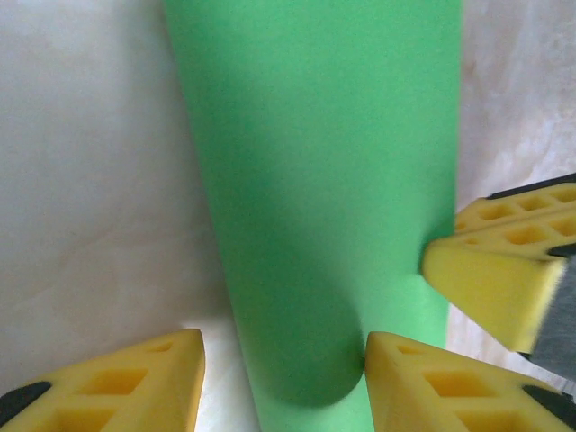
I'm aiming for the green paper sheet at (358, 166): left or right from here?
right
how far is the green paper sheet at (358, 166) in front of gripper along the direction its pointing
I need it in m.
0.022
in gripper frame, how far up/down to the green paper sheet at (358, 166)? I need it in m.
up 0.043
